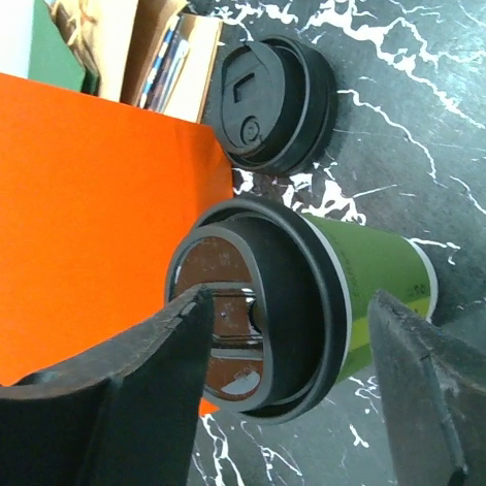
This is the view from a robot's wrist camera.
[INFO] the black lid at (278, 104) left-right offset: left: 8mm
